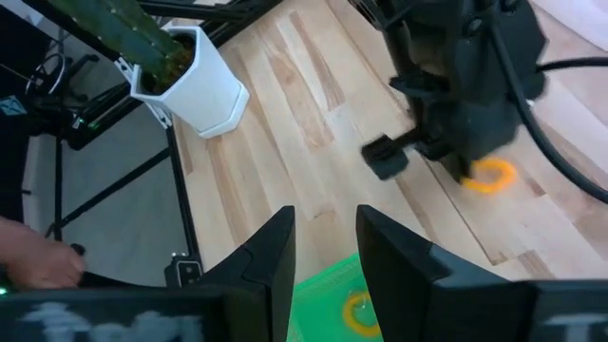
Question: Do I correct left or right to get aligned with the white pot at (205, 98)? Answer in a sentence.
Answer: Relative to the end effector, the white pot falls on the left.

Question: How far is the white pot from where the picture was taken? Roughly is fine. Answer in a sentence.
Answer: The range from the camera to the white pot is 47 cm.

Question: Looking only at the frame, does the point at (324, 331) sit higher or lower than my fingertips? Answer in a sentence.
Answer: The point at (324, 331) is lower in the frame.

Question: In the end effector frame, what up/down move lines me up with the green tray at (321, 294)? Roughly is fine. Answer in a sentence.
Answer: In the eye-in-hand camera, the up/down gap between the gripper's aim and the green tray is 23 cm down.

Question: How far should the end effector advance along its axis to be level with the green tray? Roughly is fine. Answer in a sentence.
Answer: The axial distance from the jaws to the green tray is 21 cm.

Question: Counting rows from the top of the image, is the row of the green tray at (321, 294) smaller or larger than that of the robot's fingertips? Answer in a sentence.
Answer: The row number is larger for the green tray at (321, 294).

